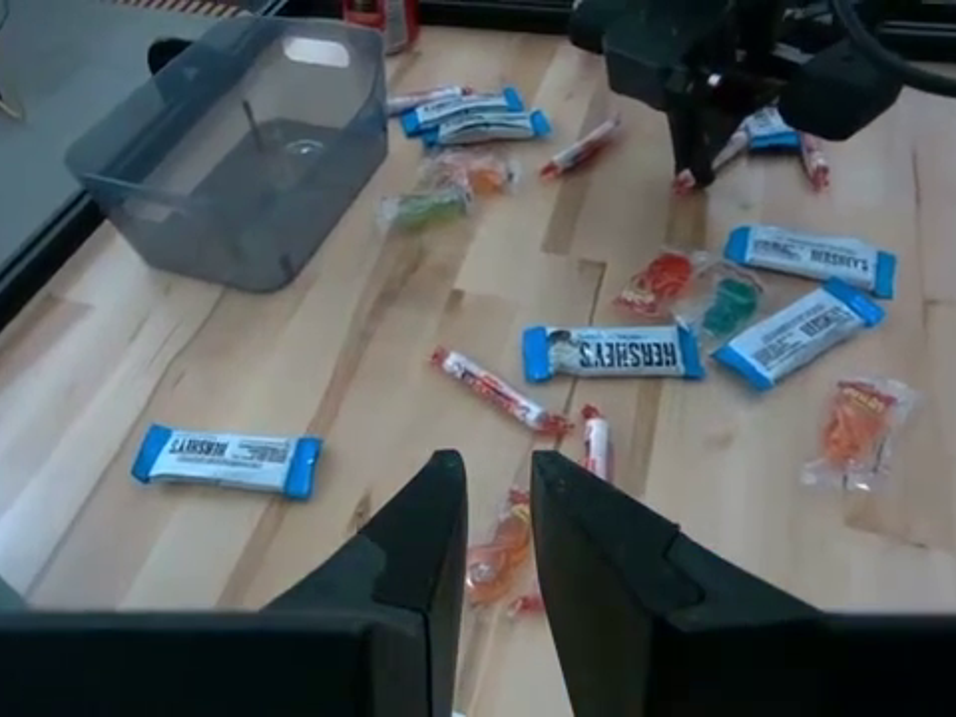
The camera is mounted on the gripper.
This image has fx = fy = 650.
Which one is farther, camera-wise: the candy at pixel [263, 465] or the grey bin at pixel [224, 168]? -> It's the grey bin.
